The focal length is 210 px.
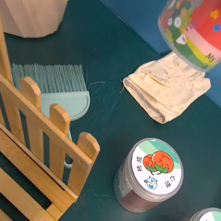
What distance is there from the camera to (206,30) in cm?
12.2

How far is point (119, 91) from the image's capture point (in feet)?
1.43

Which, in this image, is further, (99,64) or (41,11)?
(99,64)

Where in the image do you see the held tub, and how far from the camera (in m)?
[215, 9], 0.113 m

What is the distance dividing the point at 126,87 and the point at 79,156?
267mm

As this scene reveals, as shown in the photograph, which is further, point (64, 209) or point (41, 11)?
point (41, 11)

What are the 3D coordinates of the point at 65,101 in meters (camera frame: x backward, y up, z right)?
(-0.385, 0.013, -0.074)

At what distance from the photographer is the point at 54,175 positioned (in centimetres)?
30.1

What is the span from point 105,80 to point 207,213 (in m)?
0.29

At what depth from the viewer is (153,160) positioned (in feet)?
0.91

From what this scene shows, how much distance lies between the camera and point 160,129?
410 millimetres

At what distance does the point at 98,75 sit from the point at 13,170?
22.5cm

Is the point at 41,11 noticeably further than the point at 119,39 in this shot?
No

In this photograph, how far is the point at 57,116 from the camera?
192mm

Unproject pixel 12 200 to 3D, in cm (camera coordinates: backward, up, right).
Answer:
(-27.5, -10.5, -11.8)

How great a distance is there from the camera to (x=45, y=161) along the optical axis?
0.33 meters

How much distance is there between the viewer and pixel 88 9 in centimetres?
54.3

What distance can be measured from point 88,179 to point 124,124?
4.61 inches
